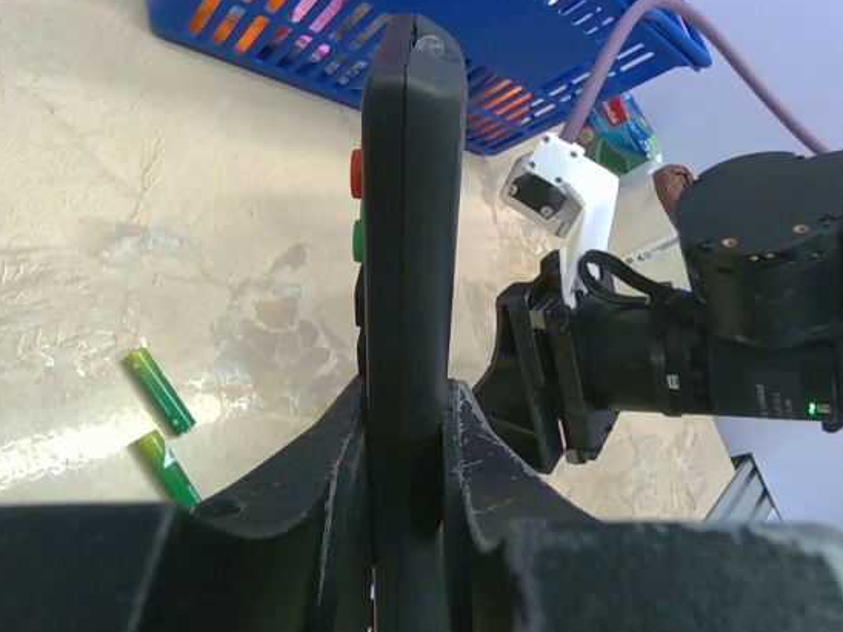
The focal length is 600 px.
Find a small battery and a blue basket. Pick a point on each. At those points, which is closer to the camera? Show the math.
Small battery: pixel (143, 366), depth ≈ 26.8 cm
Blue basket: pixel (529, 9), depth ≈ 38.5 cm
Depths: 26.8 < 38.5
Answer: small battery
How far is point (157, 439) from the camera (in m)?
0.260
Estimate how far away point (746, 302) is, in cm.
21.9
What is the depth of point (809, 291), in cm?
21.2
